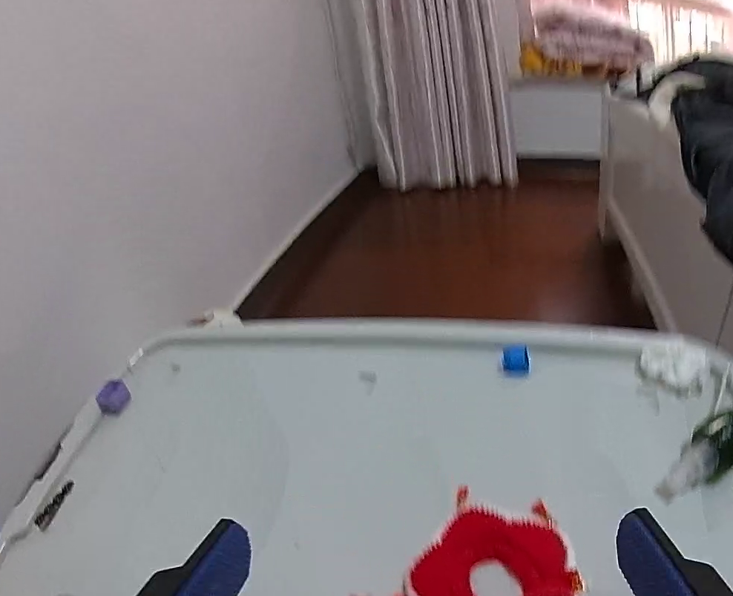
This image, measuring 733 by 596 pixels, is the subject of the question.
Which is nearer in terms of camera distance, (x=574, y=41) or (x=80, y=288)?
(x=80, y=288)

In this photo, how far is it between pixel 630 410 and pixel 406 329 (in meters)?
0.21

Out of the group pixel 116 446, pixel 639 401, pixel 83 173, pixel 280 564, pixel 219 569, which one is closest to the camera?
pixel 219 569

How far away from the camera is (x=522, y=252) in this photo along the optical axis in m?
1.32

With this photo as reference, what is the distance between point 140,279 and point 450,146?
1.36 m

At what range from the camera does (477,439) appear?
0.981ft

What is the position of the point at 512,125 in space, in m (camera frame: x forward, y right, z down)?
(1.714, 0.559, -0.728)

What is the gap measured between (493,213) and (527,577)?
5.045ft

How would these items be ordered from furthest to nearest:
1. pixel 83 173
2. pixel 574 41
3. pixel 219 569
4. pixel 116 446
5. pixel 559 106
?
pixel 559 106 → pixel 574 41 → pixel 83 173 → pixel 116 446 → pixel 219 569

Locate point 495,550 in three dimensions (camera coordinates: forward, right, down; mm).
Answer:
(222, 71, 142)

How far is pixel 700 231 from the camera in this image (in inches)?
20.18

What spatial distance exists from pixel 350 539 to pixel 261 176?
117.3 cm

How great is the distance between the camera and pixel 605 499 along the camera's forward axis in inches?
9.13

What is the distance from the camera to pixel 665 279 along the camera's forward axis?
0.70 meters

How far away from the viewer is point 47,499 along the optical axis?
1.099 ft

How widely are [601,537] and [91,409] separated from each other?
0.50 meters

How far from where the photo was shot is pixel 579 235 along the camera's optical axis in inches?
53.61

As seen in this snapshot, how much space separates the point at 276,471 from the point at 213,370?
16.7 centimetres

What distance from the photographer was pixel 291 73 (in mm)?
1393

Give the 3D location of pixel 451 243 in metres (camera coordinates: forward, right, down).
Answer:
(1.464, 0.270, -0.182)

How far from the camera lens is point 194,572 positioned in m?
0.08

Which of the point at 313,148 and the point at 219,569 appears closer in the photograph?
the point at 219,569
